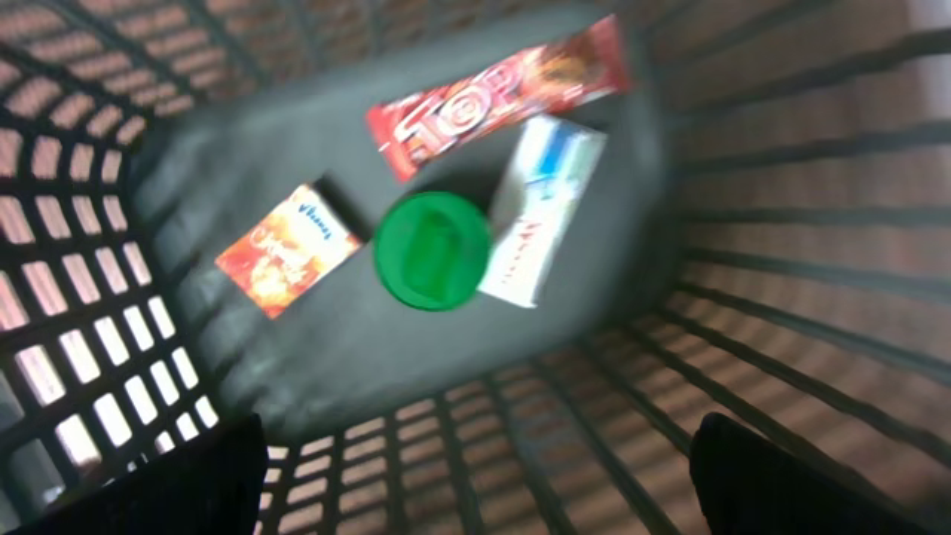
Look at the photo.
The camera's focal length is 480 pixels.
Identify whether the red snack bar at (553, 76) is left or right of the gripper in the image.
Easy: right.
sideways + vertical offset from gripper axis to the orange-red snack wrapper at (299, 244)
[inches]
Go 4.3 inches left and 1.8 inches down.
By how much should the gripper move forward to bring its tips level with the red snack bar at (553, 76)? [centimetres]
Roughly 27.7 centimetres.
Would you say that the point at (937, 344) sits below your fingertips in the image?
No.
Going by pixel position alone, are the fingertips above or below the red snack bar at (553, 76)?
In the image, the fingertips are below the red snack bar at (553, 76).
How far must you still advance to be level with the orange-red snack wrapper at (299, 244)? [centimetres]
Roughly 20.1 centimetres.
